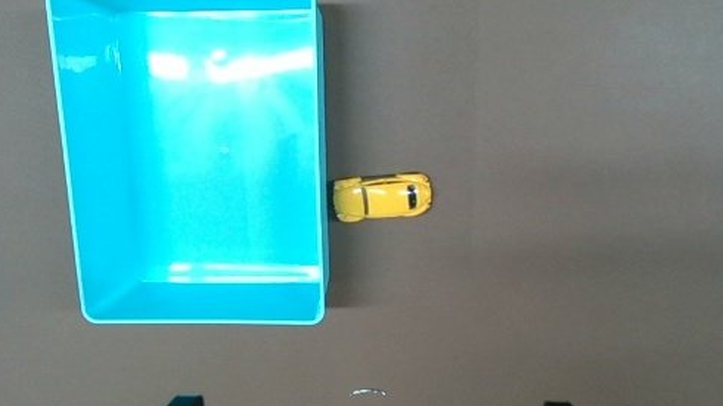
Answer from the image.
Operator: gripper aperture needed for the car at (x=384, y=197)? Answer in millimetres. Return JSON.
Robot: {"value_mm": 45}
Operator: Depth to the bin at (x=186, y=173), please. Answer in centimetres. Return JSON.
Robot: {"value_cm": 63.3}
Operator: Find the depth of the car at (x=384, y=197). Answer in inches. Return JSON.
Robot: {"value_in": 23.9}
